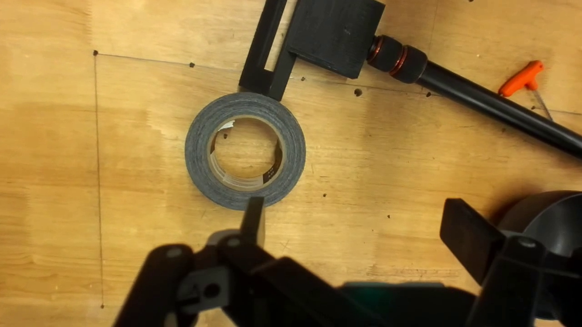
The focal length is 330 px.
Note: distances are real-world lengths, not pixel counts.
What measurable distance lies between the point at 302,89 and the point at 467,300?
331mm

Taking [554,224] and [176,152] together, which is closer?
[176,152]

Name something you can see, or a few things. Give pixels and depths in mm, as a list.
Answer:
- blk slotted bar (260, 45): 342 mm
- blk pole (482, 100): 377 mm

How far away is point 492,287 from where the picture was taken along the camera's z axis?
87 mm

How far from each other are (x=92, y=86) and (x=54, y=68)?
41 mm

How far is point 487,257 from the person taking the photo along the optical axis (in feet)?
0.412

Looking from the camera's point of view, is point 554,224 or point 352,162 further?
point 554,224

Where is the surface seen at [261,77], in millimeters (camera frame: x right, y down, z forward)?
(-31, -90, 342)

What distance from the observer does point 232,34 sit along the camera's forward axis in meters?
0.373

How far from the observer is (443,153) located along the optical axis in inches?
16.98

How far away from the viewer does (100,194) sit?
391 mm

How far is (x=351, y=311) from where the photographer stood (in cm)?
7.5

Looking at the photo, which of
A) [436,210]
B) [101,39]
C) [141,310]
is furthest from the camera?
[436,210]

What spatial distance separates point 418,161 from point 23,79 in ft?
1.519

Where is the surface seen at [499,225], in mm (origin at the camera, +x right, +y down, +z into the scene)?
(267, 78, 431)

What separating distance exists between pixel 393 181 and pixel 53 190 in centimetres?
40.8

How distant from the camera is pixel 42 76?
360 millimetres

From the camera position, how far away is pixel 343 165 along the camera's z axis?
418 millimetres
